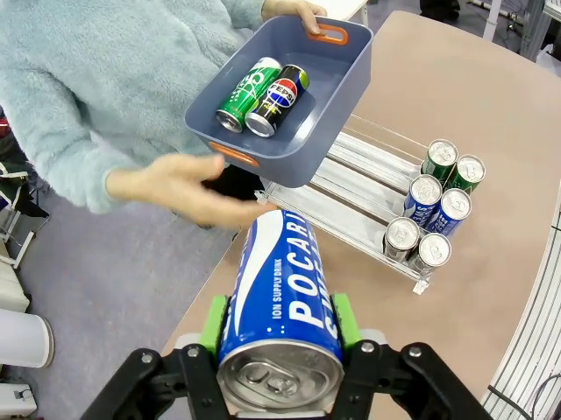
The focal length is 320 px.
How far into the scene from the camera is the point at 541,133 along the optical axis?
1.877ft

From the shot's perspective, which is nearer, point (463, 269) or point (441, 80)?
point (463, 269)

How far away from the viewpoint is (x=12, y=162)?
5.148ft

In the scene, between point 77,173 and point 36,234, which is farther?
point 36,234

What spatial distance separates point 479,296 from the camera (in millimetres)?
505

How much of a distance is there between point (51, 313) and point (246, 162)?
216.7cm

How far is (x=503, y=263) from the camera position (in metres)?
0.510

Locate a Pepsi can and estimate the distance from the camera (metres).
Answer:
[277, 99], 0.473 metres

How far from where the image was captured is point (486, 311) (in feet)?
1.608

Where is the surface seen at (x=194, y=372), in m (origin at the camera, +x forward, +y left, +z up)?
(0.090, 0.028, -0.051)

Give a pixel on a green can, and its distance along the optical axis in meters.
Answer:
(249, 94), 0.487 meters

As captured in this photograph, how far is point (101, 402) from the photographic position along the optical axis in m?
0.073

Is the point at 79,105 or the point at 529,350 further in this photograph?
the point at 529,350

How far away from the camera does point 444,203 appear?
1.444ft

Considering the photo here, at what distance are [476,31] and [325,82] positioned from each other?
7.320 ft

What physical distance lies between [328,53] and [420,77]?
0.312 metres

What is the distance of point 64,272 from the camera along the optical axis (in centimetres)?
181.2

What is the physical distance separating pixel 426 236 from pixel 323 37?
1.267 feet

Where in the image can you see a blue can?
(281, 289)

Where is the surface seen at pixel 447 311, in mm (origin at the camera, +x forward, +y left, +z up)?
(512, -307, -183)
